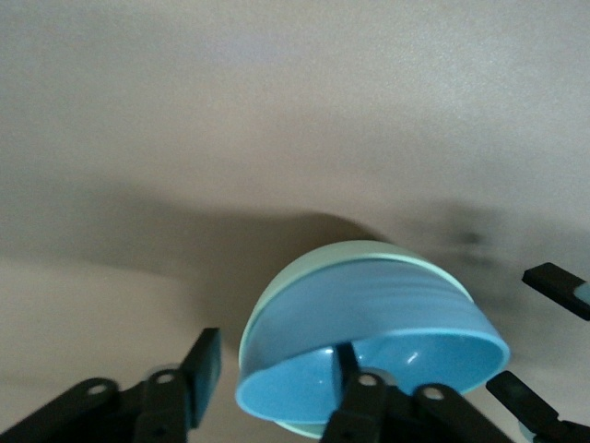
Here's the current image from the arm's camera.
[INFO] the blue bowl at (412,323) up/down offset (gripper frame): Up: 26 mm
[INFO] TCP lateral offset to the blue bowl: Right: 55 mm
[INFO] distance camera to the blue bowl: 139 mm
